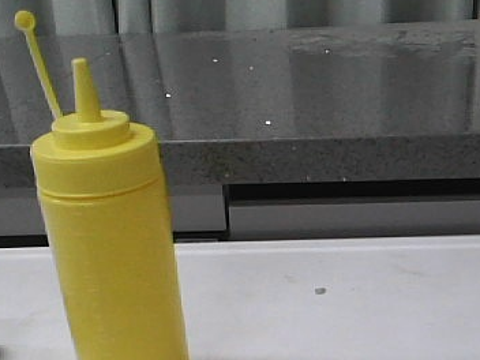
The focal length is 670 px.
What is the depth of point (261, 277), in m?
0.54
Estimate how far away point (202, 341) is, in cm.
46.3
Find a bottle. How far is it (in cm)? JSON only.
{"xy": [102, 194], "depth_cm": 31.8}
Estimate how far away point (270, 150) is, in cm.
55.6
